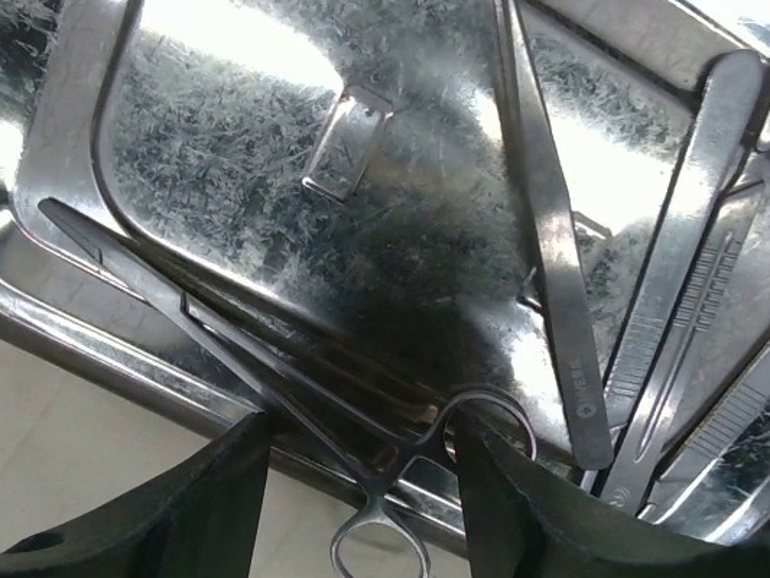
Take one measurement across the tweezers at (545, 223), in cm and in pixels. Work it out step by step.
Actual span ≈ 1.1 cm
Edges: (524, 228), (571, 218)
Span in the image = √((571 − 524)² + (228 − 218)²) = 48 px
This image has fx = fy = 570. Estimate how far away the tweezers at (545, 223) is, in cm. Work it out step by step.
Depth = focal length × actual span ÷ span in the image = 570 × 1.1 ÷ 48 = 13.1 cm
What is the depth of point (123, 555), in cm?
6.5
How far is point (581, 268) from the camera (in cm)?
13.7
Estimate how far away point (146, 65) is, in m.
0.13
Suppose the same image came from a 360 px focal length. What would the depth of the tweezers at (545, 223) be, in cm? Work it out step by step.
Depth = focal length × actual span ÷ span in the image = 360 × 1.1 ÷ 48 = 8.3 cm
